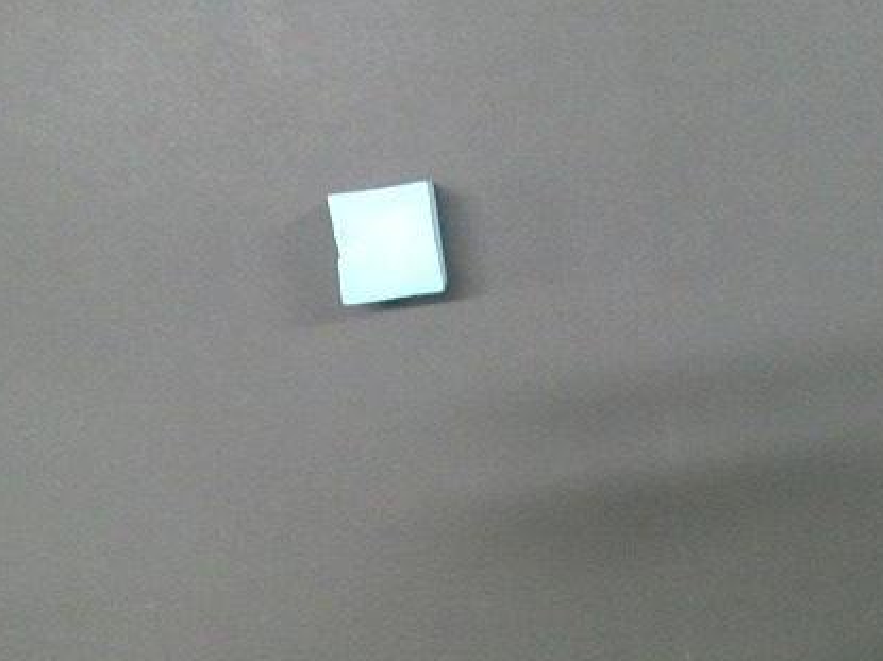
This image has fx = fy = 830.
How wide should I open the fingers to get around the blue block near (388, 241)? Reply in plain English.
=> Something like 57 millimetres.
